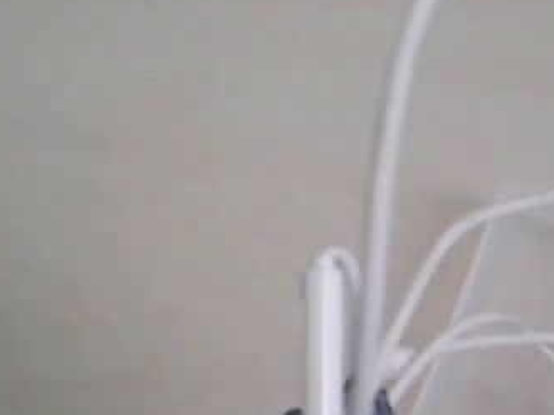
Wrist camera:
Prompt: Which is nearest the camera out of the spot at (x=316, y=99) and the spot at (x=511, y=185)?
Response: The spot at (x=511, y=185).

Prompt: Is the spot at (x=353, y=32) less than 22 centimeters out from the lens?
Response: No.

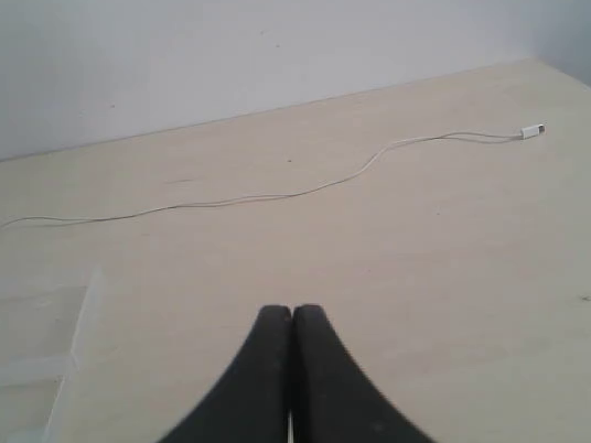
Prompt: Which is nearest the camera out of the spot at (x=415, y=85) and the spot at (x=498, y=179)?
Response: The spot at (x=498, y=179).

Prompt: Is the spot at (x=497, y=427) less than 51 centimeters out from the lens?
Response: Yes.

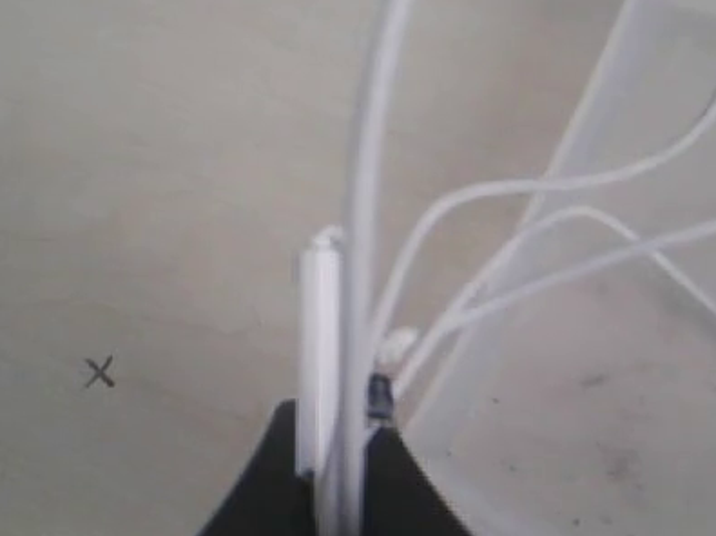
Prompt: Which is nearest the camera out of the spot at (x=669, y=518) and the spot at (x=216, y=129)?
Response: The spot at (x=669, y=518).

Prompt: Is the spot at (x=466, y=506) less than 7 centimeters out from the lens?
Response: No.

